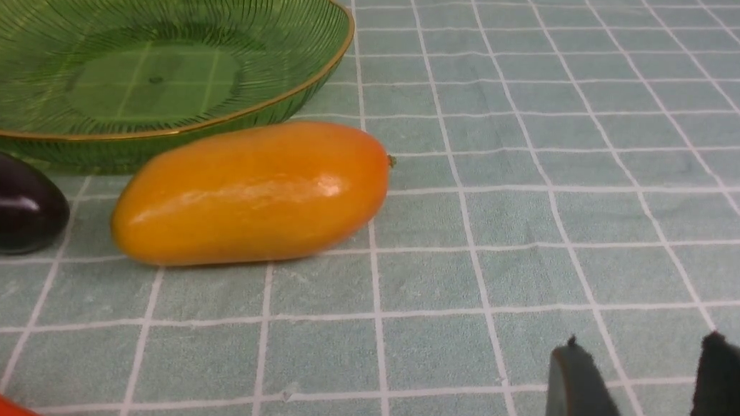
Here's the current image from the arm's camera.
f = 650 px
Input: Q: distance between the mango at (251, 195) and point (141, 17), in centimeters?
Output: 28.1 centimeters
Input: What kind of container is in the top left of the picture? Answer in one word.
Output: Bowl
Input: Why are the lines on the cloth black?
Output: They aren't black; they're white.
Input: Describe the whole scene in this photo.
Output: A yellow-orange, oblong fruit lies on a pale green cloth with a grid pattern, next to a ribbed green bowl with a gold rim. A dark, shiny rounded object is partly visible at the left edge, and a bit of something orange-red shows in the bottom left corner. Two dark gripper tips poke in at the bottom right.
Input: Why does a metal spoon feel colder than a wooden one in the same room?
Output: Metal conducts heat away from your hand faster than wood does.
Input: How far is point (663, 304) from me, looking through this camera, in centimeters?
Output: 27.9 centimeters
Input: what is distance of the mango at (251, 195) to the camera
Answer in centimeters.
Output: 26.2 centimeters
